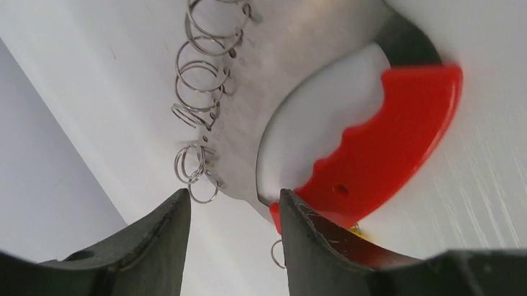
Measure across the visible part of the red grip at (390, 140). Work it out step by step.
True size ≈ 2.2 cm
Opposite edges: (366, 122), (421, 164)
Apparent size = √((421 − 366)² + (164 − 122)²) = 69 px
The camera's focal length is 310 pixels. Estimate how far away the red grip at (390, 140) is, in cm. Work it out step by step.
Depth = focal length × true size / apparent size = 310 × 2.2 / 69 = 9.9 cm
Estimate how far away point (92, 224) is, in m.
0.447
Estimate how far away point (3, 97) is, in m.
0.408
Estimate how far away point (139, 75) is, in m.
0.193
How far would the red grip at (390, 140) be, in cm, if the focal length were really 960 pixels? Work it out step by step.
Depth = focal length × true size / apparent size = 960 × 2.2 / 69 = 30.6 cm
